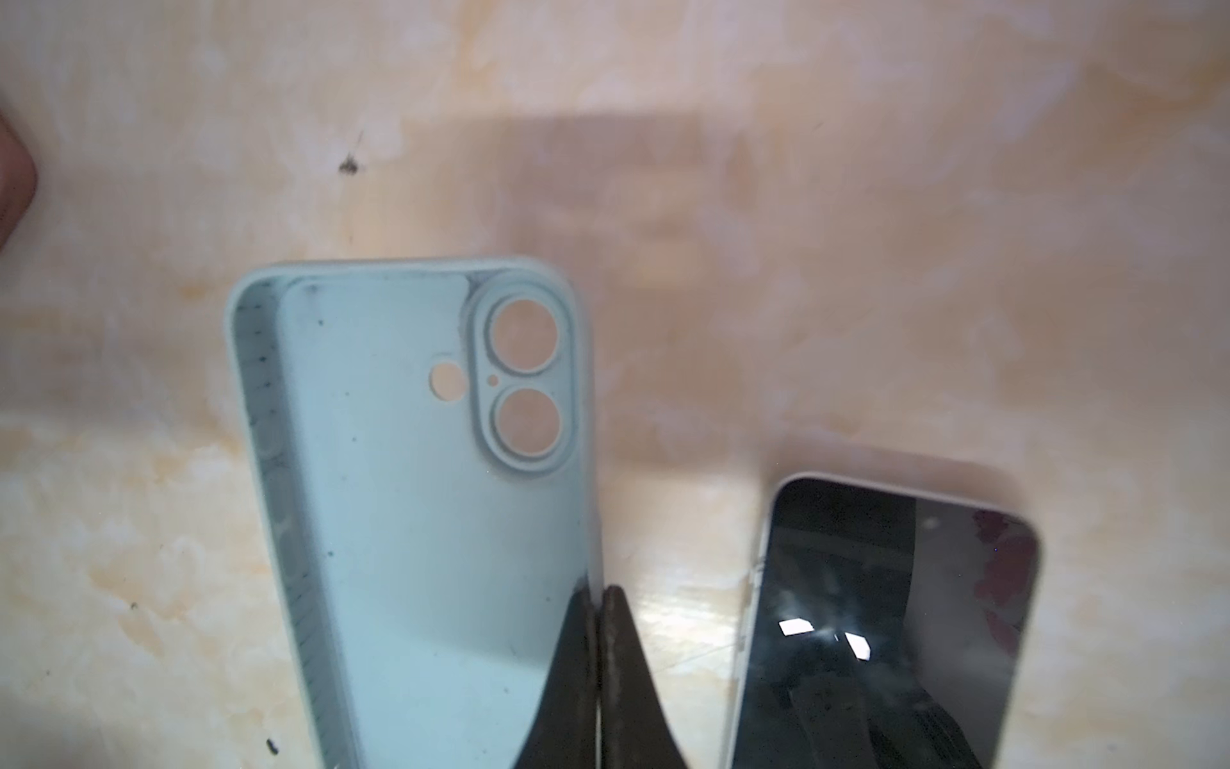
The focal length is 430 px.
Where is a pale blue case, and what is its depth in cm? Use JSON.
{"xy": [437, 543], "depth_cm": 10.0}
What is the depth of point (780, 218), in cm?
13.2
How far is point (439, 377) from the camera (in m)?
0.09
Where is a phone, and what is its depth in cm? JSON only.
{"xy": [890, 607], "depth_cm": 12.6}
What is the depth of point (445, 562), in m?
0.10
